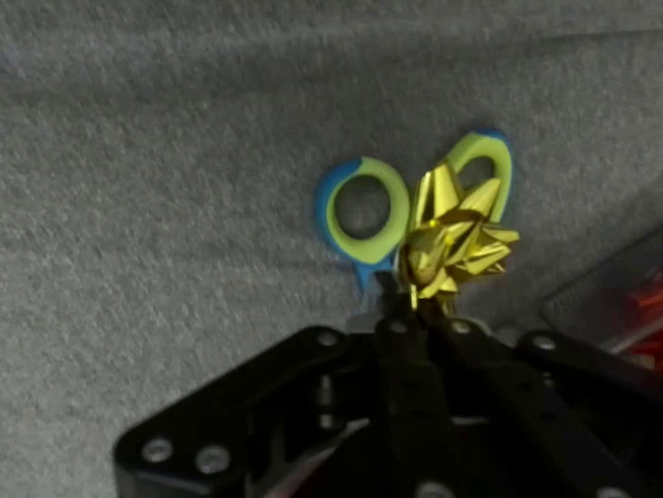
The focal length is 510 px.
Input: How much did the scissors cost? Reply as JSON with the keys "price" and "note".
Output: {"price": null, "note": "The price can't be told from the photo."}
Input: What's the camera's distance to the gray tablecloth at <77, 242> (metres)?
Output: The gray tablecloth at <77, 242> sits 0.216 m from the camera.
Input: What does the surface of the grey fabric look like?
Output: The grey fabric has a fine, speckled texture with a few soft creases.
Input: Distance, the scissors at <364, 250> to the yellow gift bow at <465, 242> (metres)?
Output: Measured in 3D, the distance from the scissors at <364, 250> to the yellow gift bow at <465, 242> is 0.081 m.
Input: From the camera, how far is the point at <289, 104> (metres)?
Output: The depth of the point at <289, 104> is 0.206 m.
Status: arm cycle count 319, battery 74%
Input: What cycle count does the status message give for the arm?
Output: The status message gives an arm cycle count of 319.
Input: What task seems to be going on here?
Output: The gripper seems to be picking up or placing a shiny gift bow.
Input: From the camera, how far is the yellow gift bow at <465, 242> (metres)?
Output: In this image, the depth of the yellow gift bow at <465, 242> is roughly 0.154 m.
